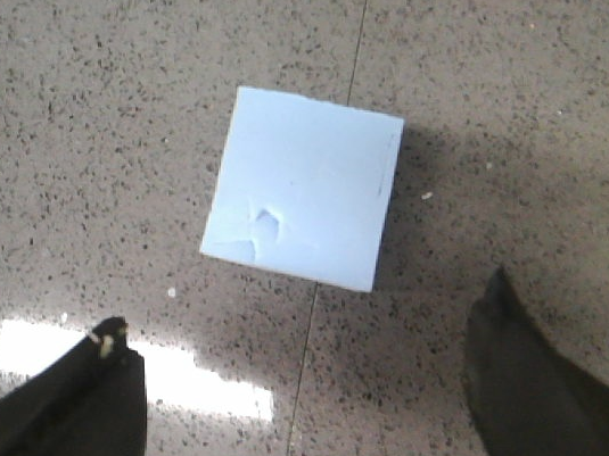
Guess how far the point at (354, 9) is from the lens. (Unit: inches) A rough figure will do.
I'd say 10 inches.

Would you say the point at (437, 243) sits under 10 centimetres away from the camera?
no

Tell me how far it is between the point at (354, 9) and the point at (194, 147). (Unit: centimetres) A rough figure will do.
approx 10 centimetres

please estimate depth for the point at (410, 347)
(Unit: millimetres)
Depth: 245 millimetres.

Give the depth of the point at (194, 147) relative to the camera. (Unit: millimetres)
Roughly 253 millimetres from the viewpoint.

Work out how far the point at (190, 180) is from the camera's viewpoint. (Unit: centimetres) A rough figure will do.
Roughly 25 centimetres from the viewpoint.

